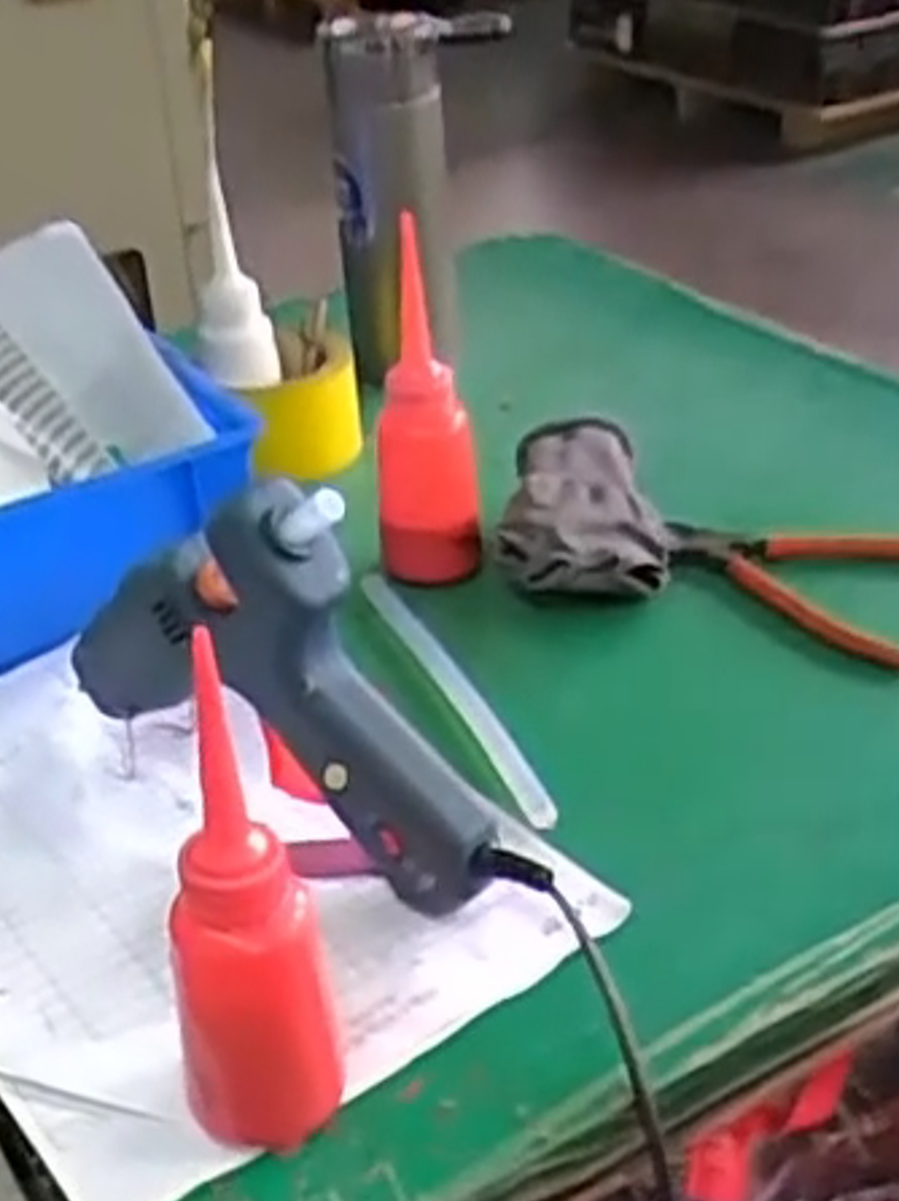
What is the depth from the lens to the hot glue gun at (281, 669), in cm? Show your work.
Edges: (223, 503), (453, 912)
Actual size across the view ≈ 16.8 cm
Size in pixels = √((453 - 223)² + (912 - 503)²) = 469 px
Focal length ≈ 1570 px
Distance = focal length · actual size / size in pixels = 1570 · 16.8 / 469 = 56.2 cm
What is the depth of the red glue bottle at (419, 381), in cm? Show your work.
Edges: (410, 212), (427, 586)
Actual size across the view ≈ 16.9 cm
Size in pixels = √((427 - 410)² + (586 - 212)²) = 374 px
Distance = focal length · actual size / size in pixels = 1570 · 16.9 / 374 = 70.9 cm
